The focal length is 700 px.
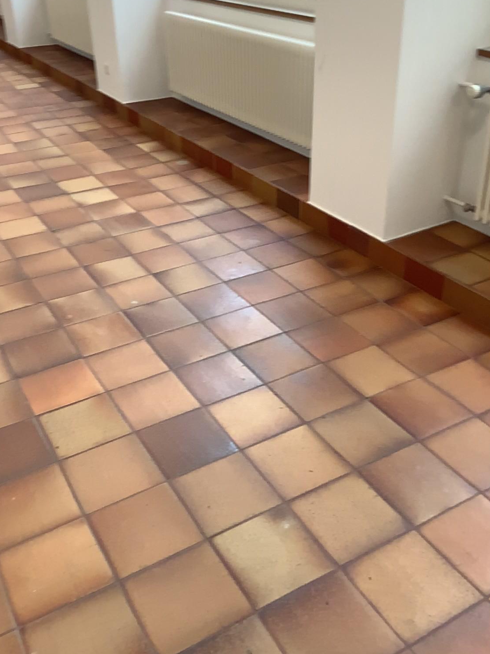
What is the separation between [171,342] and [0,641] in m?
1.29

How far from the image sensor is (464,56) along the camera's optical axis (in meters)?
3.02

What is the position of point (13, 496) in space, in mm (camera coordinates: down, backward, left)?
(484, -2033, 662)

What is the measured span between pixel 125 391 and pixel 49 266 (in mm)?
1118

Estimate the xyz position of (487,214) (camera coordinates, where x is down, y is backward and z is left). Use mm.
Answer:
(-506, -3094, -1086)

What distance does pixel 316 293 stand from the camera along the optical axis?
3.06 m

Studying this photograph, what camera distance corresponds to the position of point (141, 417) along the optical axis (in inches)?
92.3

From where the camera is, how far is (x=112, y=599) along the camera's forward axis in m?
1.74

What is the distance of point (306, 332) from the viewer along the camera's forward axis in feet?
9.11

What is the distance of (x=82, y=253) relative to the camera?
11.3ft

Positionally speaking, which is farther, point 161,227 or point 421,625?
point 161,227

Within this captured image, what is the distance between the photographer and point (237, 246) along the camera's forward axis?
3.48 metres

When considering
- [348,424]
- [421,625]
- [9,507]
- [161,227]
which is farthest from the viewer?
[161,227]

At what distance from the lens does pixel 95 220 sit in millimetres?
3804

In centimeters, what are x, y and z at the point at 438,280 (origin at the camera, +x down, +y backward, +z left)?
(-21, -305, -85)

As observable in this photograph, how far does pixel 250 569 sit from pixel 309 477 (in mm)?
373

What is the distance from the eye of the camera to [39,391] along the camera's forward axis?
8.09 ft

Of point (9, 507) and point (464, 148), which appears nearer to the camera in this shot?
point (9, 507)

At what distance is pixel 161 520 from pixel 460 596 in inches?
31.2

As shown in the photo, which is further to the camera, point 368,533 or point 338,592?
point 368,533

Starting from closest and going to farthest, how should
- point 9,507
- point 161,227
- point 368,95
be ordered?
point 9,507, point 368,95, point 161,227

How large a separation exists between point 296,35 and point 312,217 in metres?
1.21

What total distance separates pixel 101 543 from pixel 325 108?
85.6 inches
